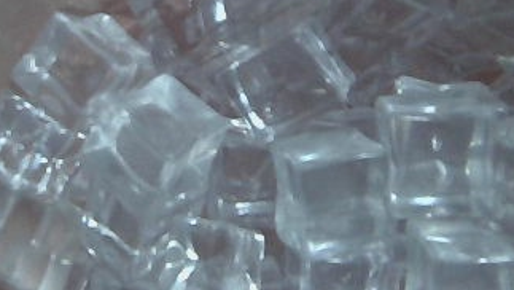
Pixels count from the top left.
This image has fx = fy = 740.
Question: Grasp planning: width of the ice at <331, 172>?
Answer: Best guess: 0.024 metres.

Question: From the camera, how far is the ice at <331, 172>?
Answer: Roughly 0.163 metres from the viewpoint.

